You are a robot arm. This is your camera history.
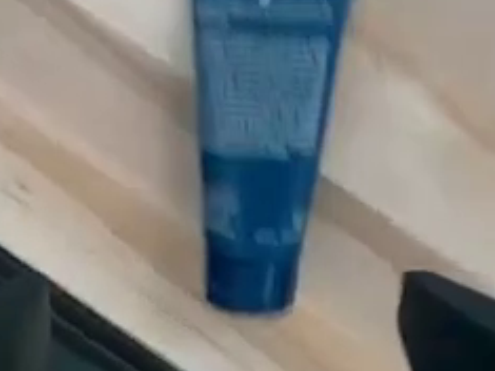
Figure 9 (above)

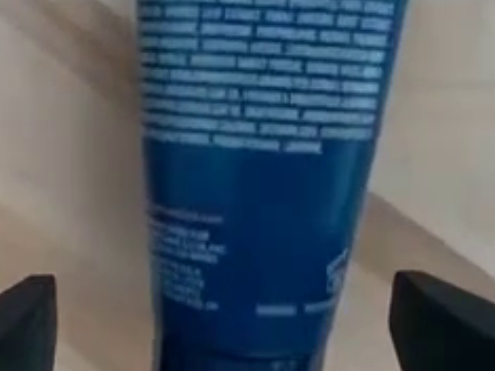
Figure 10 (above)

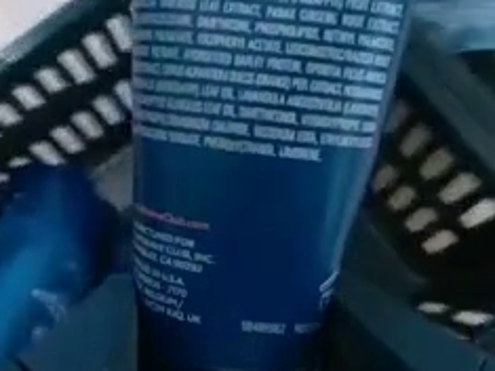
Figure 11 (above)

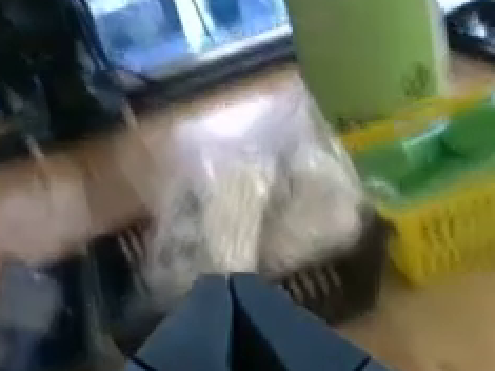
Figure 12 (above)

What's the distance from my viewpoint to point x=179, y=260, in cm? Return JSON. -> {"answer_cm": 35.8}
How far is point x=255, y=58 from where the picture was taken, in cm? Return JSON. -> {"answer_cm": 79.7}
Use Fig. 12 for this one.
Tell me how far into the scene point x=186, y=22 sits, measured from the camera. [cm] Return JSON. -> {"answer_cm": 366.0}
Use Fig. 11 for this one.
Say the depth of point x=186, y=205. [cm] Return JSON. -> {"answer_cm": 9.7}
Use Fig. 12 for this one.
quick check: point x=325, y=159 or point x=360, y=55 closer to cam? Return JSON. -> {"answer": "point x=325, y=159"}
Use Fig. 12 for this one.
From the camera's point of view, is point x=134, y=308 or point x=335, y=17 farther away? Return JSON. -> {"answer": "point x=335, y=17"}
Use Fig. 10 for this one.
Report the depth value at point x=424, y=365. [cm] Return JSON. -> {"answer_cm": 9.9}
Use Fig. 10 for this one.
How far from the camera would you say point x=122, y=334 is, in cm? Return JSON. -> {"answer_cm": 13.8}
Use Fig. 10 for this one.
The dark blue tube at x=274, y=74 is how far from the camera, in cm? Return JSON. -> {"answer_cm": 9.8}
